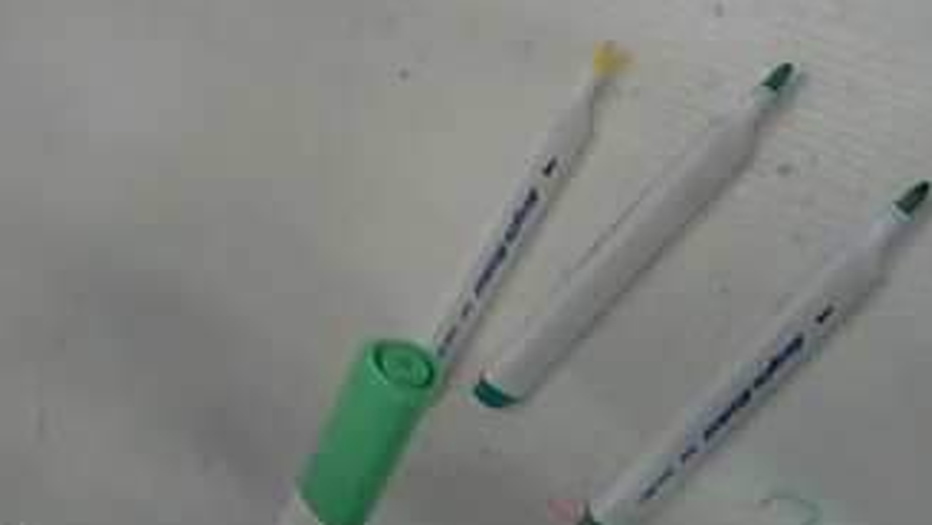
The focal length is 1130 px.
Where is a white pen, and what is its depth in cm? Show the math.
Position in the image: (715, 150)
Opposite edges: (482, 401), (791, 74)
Apparent span = √((791 - 482)² + (401 - 74)²) = 450 px
Real span ≈ 10.9 cm
Distance = focal length × real span / apparent span = 1130 × 10.9 / 450 = 27.4 cm
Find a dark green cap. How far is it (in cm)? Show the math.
Position in the image: (385, 394)
Opposite edges: (330, 415), (402, 451)
Apparent span = √((402 - 330)² + (451 - 415)²) = 80 px
Real span ≈ 1.1 cm
Distance = focal length × real span / apparent span = 1130 × 1.1 / 80 = 15.5 cm
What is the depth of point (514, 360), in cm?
29.8
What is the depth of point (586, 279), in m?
0.28
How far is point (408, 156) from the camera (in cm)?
33.2
